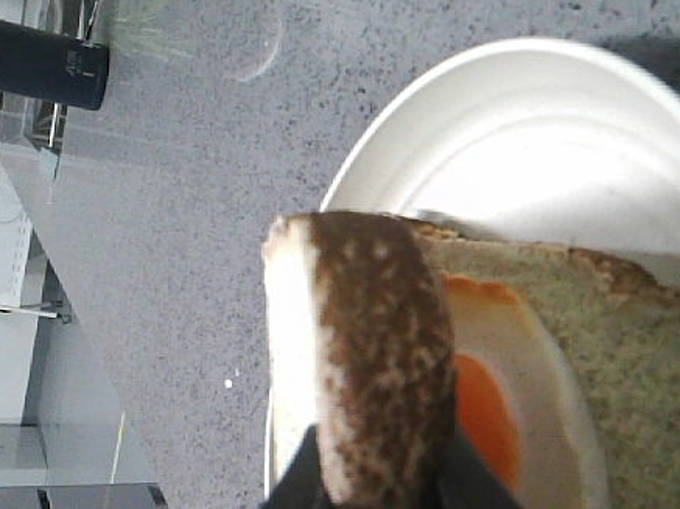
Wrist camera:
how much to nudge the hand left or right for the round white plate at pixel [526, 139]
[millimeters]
right: 36 mm

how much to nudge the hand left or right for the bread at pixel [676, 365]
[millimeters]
right: 51 mm

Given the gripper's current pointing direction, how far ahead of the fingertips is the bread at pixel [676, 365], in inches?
around 1.0 in

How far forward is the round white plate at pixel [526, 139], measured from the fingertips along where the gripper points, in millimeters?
around 102 mm

